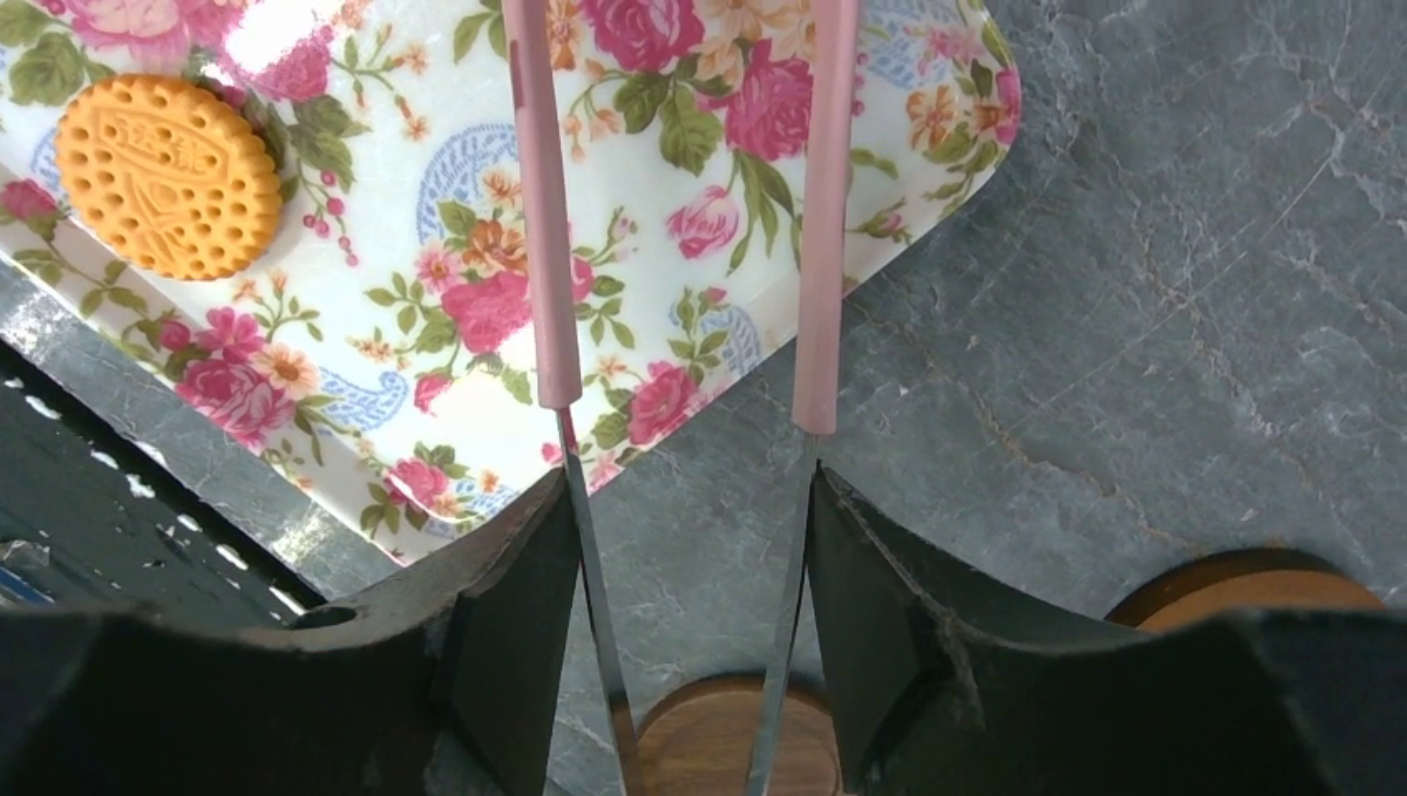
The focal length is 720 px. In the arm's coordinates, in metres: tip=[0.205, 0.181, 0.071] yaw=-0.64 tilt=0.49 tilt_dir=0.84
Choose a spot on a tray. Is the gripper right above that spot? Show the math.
Tray: at (349, 355)
Spot straight below the gripper: (684, 389)
Gap right in the image ≈ -0.093 m
Gap up in the image ≈ 0.008 m
Image right, in the arm's axes = (cos(yaw), sin(yaw)) = (cos(-0.64), sin(-0.64)) = (0.802, -0.597)
Image up, in the arm's axes = (-sin(yaw), cos(yaw)) = (0.597, 0.802)
Move = gap right · image right + gap up · image up = -0.093 · (0.802, -0.597) + 0.008 · (0.597, 0.802) = (-0.070, 0.062) m
Goal = tip + move = (0.205, 0.181) + (-0.070, 0.062) = (0.135, 0.243) m
Distance to move = √((-0.070)² + 0.062²) = 0.094 m
Lined up (within 0.02 m)? 0.094 ≥ 0.02, so no
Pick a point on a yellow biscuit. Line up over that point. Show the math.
Yellow biscuit: at (168, 178)
Spot straight below the gripper: (684, 389)
Gap right in the image ≈ -0.121 m
Gap up in the image ≈ 0.057 m
Image right, in the arm's axes = (cos(yaw), sin(yaw)) = (cos(-0.64), sin(-0.64)) = (0.802, -0.597)
Image up, in the arm's axes = (-sin(yaw), cos(yaw)) = (0.597, 0.802)
Move = gap right · image right + gap up · image up = -0.121 · (0.802, -0.597) + 0.057 · (0.597, 0.802) = (-0.063, 0.118) m
Goal = tip + move = (0.205, 0.181) + (-0.063, 0.118) = (0.142, 0.299) m
Distance to move = √((-0.063)² + 0.118²) = 0.134 m
Lined up already (within 0.02 m)? 0.134 ≥ 0.02, so no
